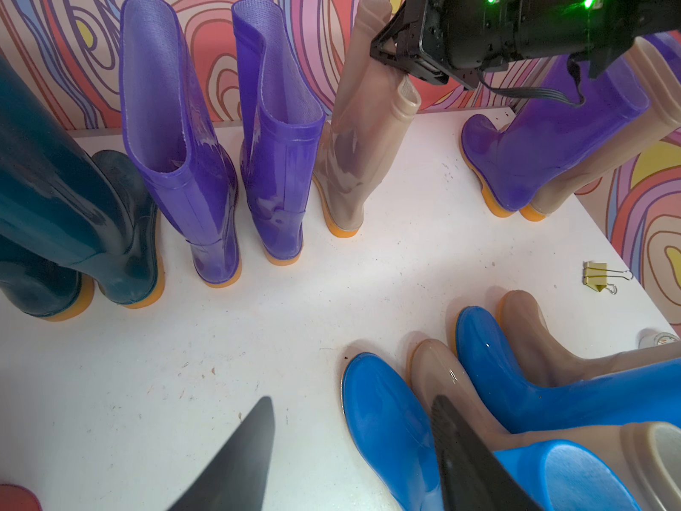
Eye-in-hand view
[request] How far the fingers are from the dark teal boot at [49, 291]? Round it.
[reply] 0.40 metres
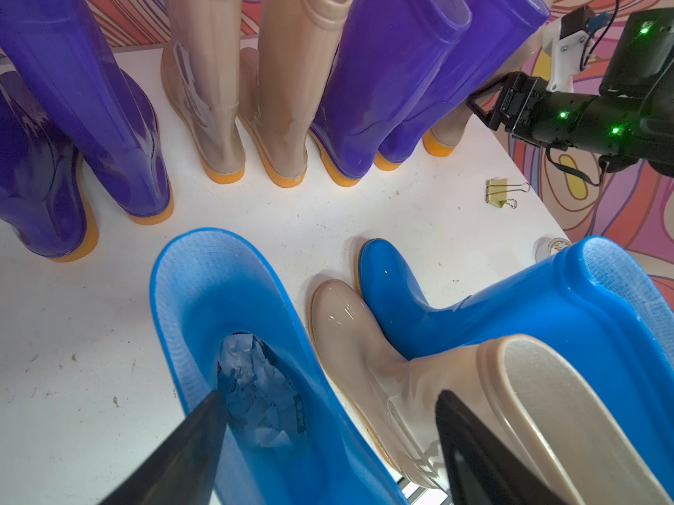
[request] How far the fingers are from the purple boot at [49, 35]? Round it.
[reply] 0.22 metres
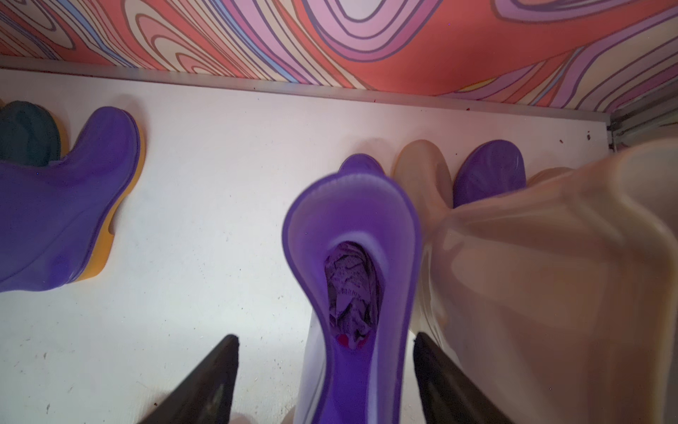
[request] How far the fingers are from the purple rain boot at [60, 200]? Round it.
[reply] 0.38 metres
